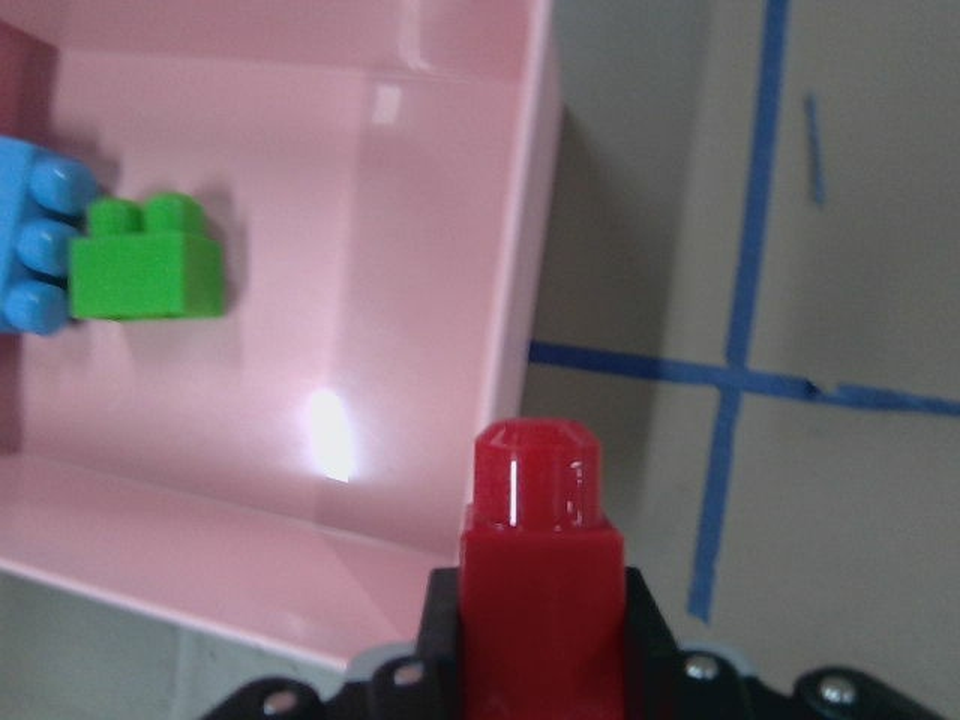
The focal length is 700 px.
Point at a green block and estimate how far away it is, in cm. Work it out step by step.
Pixel: (149, 272)
Opposite edges: (70, 260), (222, 254)
Span in the image = √((222 - 70)² + (260 - 254)²) = 152 px
Real span ≈ 7.1 cm
Distance = focal length · real span / span in the image = 700 · 7.1 / 152 = 32.7 cm
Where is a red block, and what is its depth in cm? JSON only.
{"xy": [536, 576], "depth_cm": 13.4}
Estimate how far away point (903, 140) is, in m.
0.288
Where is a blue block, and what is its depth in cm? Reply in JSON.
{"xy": [32, 237], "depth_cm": 34.8}
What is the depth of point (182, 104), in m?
0.362
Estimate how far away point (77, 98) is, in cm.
37.6
